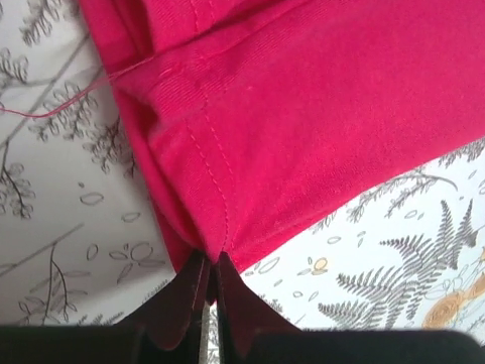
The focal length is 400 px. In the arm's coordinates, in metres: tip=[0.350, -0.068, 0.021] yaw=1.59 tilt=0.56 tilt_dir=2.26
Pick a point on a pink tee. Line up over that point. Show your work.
Pink tee: pixel (302, 96)
Spot straight below the gripper: (201, 247)
Gap right in the picture ≈ 0.037 m
Gap up in the picture ≈ 0.055 m
Picture right, in the arm's axes = (cos(yaw), sin(yaw)) = (cos(1.59), sin(1.59)) = (-0.019, 1.000)
Picture up, in the arm's axes = (-sin(yaw), cos(yaw)) = (-1.000, -0.019)
Move = gap right · picture right + gap up · picture up = 0.037 · (-0.019, 1.000) + 0.055 · (-1.000, -0.019) = (-0.056, 0.036) m
New position = tip + move = (0.350, -0.068) + (-0.056, 0.036) = (0.294, -0.032) m
Distance to move = √((-0.056)² + 0.036²) = 0.067 m
Already lined up (within 0.02 m)? 0.067 ≥ 0.02, so no
